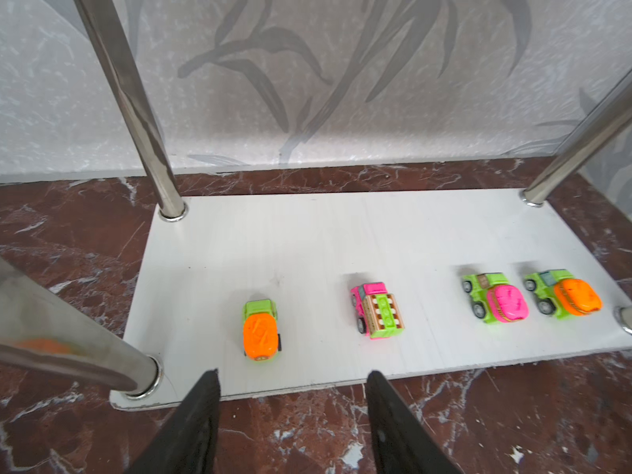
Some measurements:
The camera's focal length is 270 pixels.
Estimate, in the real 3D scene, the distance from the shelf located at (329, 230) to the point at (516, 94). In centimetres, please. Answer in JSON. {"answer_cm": 44.4}
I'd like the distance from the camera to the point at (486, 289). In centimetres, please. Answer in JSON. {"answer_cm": 26.3}
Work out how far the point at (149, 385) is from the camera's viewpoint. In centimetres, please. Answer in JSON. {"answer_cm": 19.2}
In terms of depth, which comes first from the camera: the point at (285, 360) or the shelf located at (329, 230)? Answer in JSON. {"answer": "point at (285, 360)"}
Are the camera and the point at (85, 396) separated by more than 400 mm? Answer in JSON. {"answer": false}
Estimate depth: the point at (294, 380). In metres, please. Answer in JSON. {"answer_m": 0.212}
